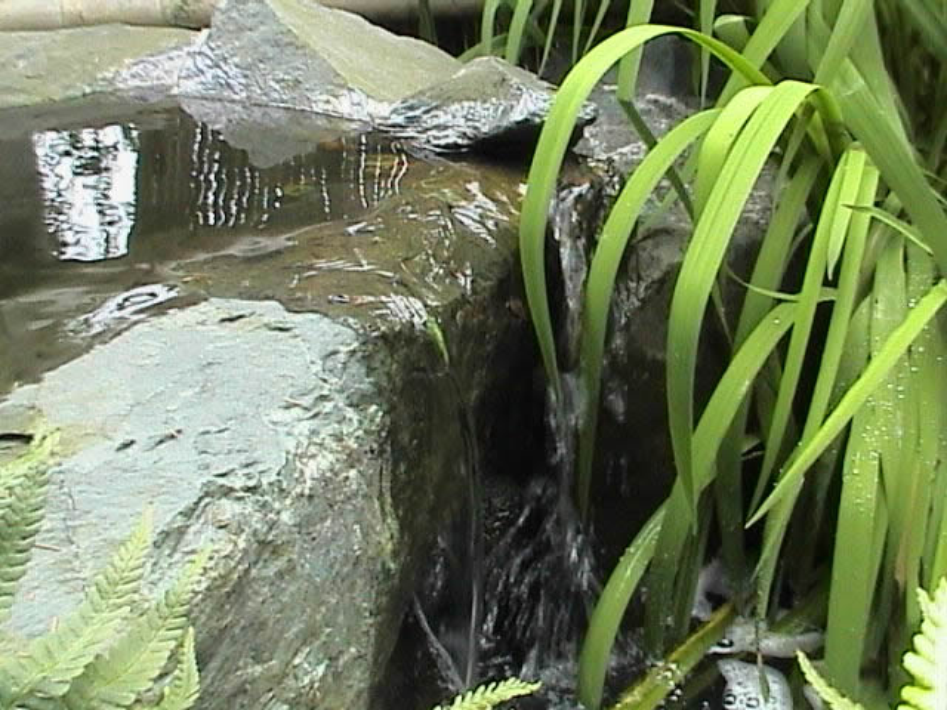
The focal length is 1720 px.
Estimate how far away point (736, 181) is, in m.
1.09
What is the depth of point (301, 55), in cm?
160.5
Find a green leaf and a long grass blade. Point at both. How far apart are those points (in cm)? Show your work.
Green leaf: pixel (610, 271), depth ≈ 113.3 cm
Long grass blade: pixel (712, 259), depth ≈ 106.7 cm
Offset in the image plane ≈ 5.8 cm
Depth offset = 113.3 − 106.7 = 6.6 cm
Total distance = √(offset in the image plane² + depth offset²) = √(5.8² + 6.6²) = 8.8 cm
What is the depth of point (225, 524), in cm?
89.3
